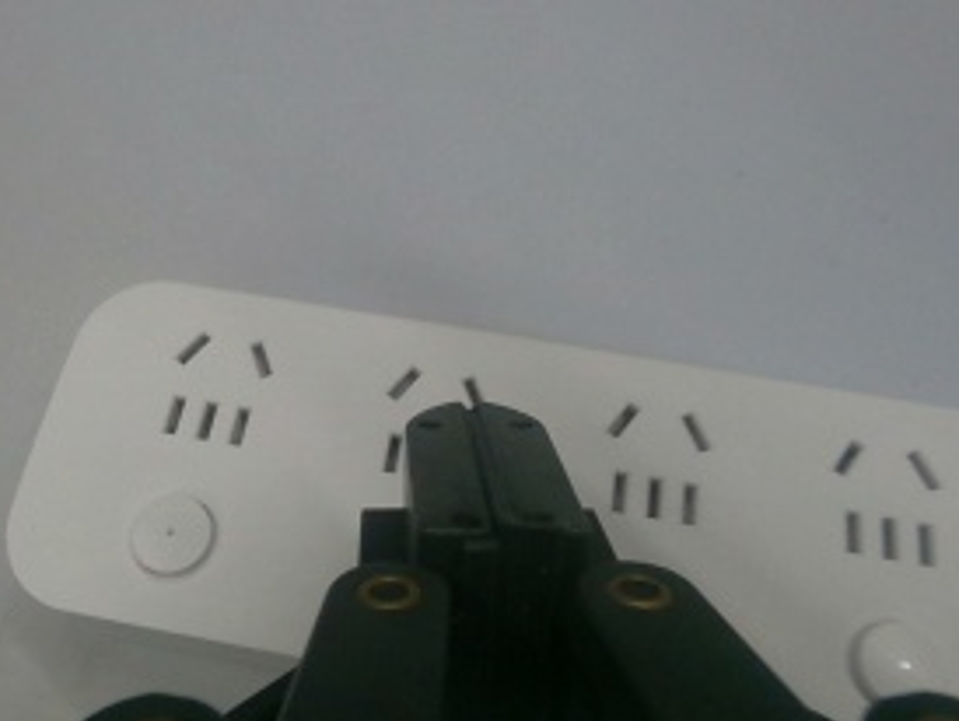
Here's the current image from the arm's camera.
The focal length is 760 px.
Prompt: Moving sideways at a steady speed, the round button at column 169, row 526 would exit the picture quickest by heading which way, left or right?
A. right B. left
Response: B

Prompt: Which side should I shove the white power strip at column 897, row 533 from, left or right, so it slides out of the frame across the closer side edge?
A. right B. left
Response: B

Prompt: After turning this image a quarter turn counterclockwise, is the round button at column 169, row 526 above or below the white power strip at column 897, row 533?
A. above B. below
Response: B

